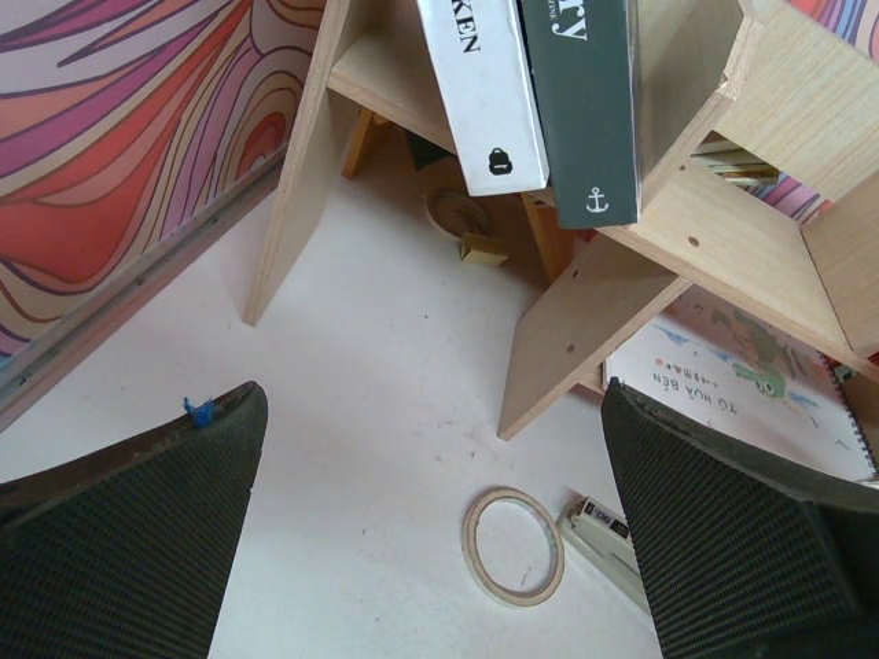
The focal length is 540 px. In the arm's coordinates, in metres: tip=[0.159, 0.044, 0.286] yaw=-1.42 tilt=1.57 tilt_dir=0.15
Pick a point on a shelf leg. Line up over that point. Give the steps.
Shelf leg: at (609, 294)
Spot straight below the gripper: (260, 607)
Offset right in the image ≈ 0.200 m
Offset up in the image ≈ 0.209 m
Image right, in the arm's axes = (cos(yaw), sin(yaw)) = (cos(-1.42), sin(-1.42)) = (0.150, -0.989)
Image up, in the arm's axes = (-sin(yaw), cos(yaw)) = (0.989, 0.150)
Move = offset right * image right + offset up * image up = 0.200 * (0.150, -0.989) + 0.209 * (0.989, 0.150) = (0.237, -0.166) m
Target = tip + move = (0.159, 0.044) + (0.237, -0.166) = (0.396, -0.122) m
Distance to move = sqrt(0.237^2 + (-0.166)^2) = 0.289 m
Lined up already (within 0.02 m)? 0.289 >= 0.02, so no
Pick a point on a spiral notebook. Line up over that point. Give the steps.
Spiral notebook: at (709, 360)
Spot straight below the gripper: (260, 607)
Offset right in the image ≈ 0.329 m
Offset up in the image ≈ 0.200 m
Image right, in the arm's axes = (cos(yaw), sin(yaw)) = (cos(-1.42), sin(-1.42)) = (0.150, -0.989)
Image up, in the arm's axes = (-sin(yaw), cos(yaw)) = (0.989, 0.150)
Move = offset right * image right + offset up * image up = 0.329 * (0.150, -0.989) + 0.200 * (0.989, 0.150) = (0.247, -0.295) m
Target = tip + move = (0.159, 0.044) + (0.247, -0.295) = (0.406, -0.251) m
Distance to move = sqrt(0.247^2 + (-0.295)^2) = 0.385 m
Lined up already (within 0.02 m)? 0.385 >= 0.02, so no
